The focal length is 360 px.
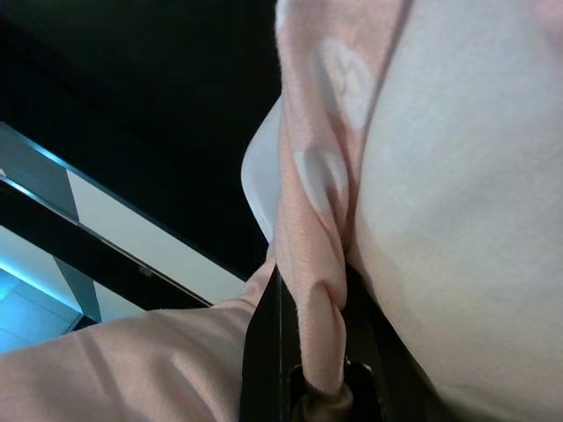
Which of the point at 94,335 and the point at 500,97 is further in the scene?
the point at 94,335

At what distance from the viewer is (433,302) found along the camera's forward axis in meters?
0.06

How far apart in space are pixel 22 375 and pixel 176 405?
1.32 inches

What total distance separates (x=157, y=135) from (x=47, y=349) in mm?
764

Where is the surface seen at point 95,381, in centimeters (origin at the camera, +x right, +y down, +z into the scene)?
(-4.3, 4.0, 8.2)

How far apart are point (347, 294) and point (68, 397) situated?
0.07m

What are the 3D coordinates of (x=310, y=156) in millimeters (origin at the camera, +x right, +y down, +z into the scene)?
(5, -9, 63)

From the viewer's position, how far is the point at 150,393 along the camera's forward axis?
7.9cm

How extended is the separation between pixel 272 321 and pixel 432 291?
0.03 m

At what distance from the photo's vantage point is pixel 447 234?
0.191 ft

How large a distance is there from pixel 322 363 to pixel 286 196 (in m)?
0.03

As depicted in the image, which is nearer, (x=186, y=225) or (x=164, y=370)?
(x=164, y=370)

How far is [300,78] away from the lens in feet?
0.20

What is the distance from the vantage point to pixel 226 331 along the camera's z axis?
9.7 centimetres

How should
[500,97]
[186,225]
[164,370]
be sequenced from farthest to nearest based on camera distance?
[186,225] > [164,370] > [500,97]

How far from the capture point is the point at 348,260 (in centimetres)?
7.4

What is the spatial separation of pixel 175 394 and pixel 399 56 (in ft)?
0.27

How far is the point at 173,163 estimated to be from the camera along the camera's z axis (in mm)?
835

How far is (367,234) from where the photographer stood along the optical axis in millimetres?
67

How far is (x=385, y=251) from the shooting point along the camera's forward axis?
0.07 m

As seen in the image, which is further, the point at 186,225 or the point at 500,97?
the point at 186,225

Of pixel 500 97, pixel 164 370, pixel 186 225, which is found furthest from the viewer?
pixel 186 225

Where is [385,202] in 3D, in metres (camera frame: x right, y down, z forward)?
(0.018, -0.001, 0.062)
